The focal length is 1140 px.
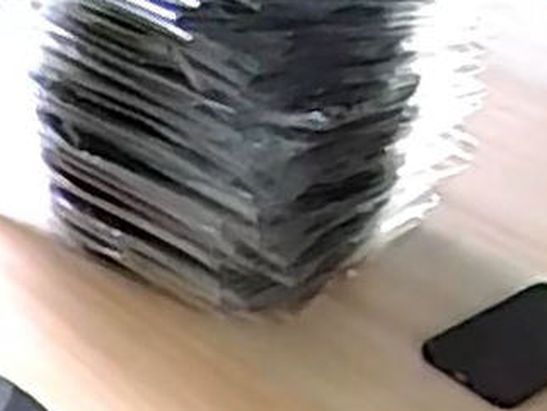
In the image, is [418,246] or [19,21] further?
[418,246]

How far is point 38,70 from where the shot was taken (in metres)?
0.809

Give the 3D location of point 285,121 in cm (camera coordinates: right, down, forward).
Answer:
(0.7, -5.2, 71.9)

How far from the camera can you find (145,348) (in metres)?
0.785

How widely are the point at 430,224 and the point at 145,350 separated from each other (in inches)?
10.61

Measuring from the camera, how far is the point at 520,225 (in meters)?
0.939

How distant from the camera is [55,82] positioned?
2.561 ft

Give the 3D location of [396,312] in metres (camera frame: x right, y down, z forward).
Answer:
(0.087, 0.077, 0.842)

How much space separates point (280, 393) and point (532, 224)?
11.86 inches

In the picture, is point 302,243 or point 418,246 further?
point 418,246

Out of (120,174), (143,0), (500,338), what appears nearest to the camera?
(143,0)

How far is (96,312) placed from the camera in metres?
0.818

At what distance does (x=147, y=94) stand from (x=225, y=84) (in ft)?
0.244

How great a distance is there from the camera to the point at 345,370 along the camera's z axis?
0.771 m

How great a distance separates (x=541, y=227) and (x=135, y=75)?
37.2 centimetres

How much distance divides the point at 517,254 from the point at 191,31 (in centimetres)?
37.6

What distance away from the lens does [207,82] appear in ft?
2.254

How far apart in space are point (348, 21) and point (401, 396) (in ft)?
0.804

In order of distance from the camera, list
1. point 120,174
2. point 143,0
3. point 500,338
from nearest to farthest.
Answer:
1. point 143,0
2. point 120,174
3. point 500,338

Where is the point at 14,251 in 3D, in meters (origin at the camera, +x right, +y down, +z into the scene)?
(-0.198, 0.036, 0.863)

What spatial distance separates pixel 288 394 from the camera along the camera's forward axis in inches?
29.17

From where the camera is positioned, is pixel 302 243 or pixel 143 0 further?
pixel 302 243

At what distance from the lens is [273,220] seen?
0.725 metres
